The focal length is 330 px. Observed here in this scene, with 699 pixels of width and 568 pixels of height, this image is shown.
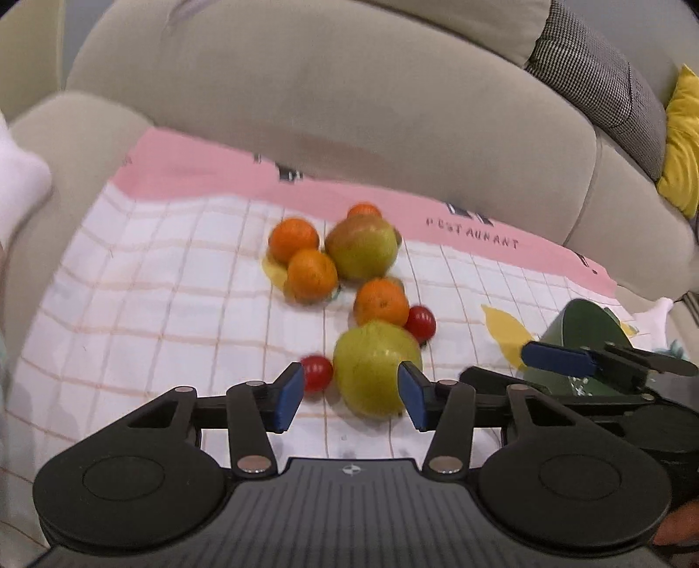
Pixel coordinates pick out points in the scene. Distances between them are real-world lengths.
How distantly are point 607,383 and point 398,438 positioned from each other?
0.520 ft

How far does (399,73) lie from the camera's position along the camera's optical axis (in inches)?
15.15

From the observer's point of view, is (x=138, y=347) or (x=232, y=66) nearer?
(x=138, y=347)

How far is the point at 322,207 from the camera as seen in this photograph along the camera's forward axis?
37.1cm

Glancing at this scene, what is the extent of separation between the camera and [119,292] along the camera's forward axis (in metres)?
0.245

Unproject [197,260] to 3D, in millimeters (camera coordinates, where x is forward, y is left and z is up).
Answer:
(277, 142, 27)

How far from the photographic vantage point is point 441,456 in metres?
0.063

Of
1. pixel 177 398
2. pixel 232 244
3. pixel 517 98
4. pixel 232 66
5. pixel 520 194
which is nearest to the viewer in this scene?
pixel 177 398

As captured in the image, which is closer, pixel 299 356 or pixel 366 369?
pixel 366 369

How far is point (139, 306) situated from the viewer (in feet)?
0.785

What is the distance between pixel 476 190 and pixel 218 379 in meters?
0.462

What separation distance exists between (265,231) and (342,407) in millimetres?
188

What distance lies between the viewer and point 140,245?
10.99 inches

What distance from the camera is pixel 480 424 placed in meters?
0.091

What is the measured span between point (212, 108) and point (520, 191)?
0.512m

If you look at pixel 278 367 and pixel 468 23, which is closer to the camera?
pixel 278 367

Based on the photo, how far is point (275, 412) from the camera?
9.6cm

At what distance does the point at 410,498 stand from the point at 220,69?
1.626 ft

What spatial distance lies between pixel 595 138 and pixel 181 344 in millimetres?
767

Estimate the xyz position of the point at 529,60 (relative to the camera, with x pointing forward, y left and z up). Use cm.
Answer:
(44.4, -34.7, 44.6)

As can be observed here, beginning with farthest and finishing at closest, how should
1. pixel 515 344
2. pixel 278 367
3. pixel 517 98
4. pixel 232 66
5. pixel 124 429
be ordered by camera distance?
pixel 517 98, pixel 232 66, pixel 515 344, pixel 278 367, pixel 124 429

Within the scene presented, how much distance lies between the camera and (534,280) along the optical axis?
428mm

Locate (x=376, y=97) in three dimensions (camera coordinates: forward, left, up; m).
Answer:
(0.399, -0.036, 0.270)
